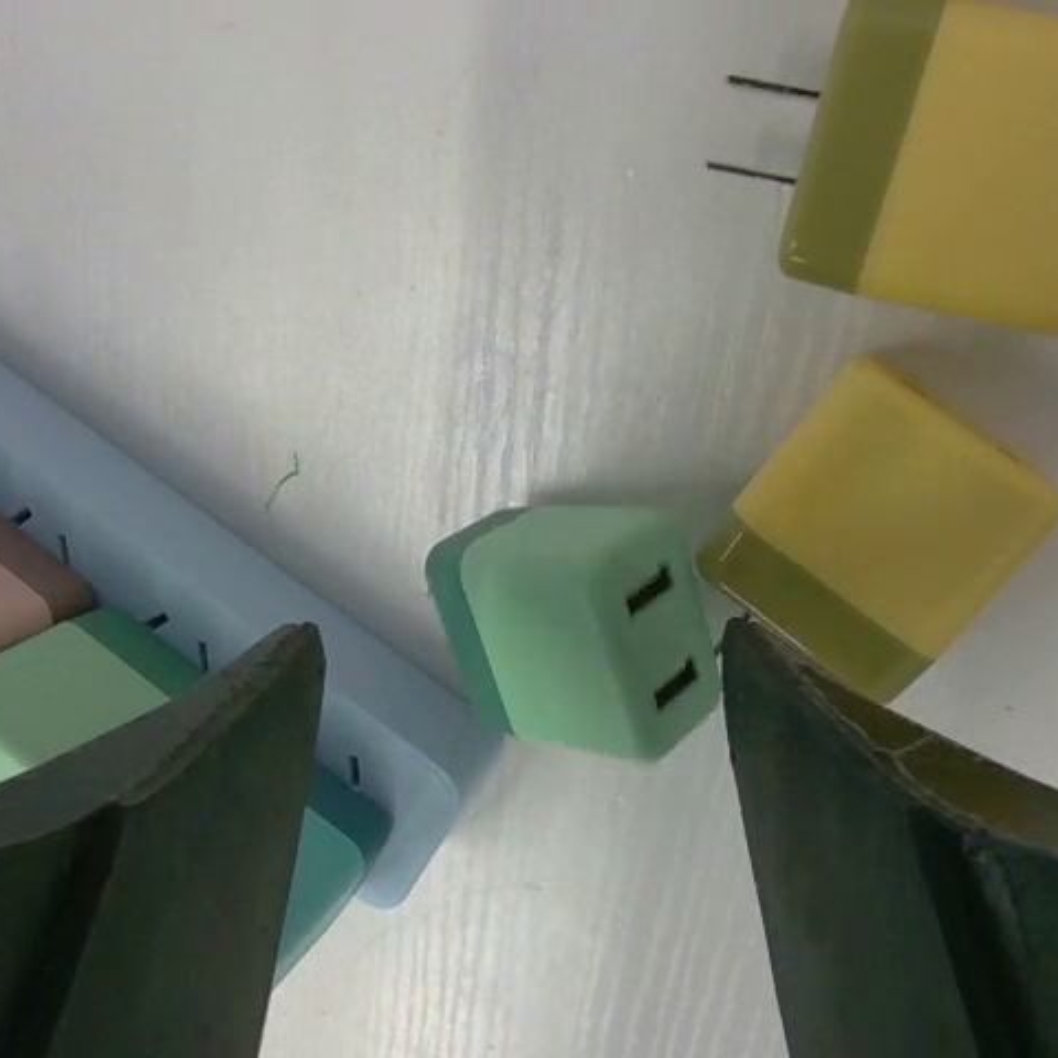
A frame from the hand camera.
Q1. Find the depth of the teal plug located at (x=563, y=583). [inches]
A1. 6.2 in.

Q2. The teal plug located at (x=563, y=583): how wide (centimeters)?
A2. 4.7 cm.

